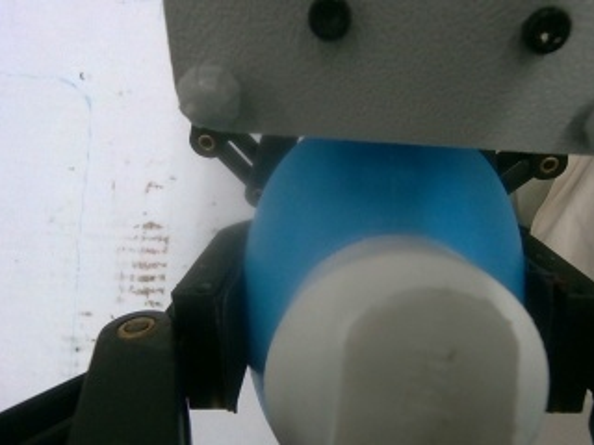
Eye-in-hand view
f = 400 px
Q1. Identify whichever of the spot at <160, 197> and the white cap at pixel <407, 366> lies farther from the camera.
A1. the spot at <160, 197>

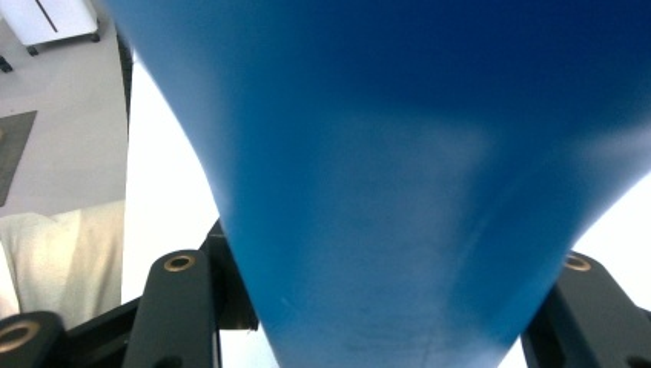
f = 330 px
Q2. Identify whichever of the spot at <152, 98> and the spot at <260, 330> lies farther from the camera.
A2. the spot at <152, 98>

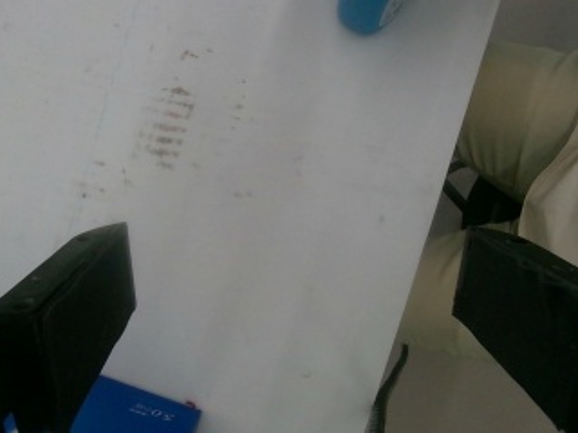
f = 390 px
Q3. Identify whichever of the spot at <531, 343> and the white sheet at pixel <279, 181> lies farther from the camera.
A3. the white sheet at pixel <279, 181>

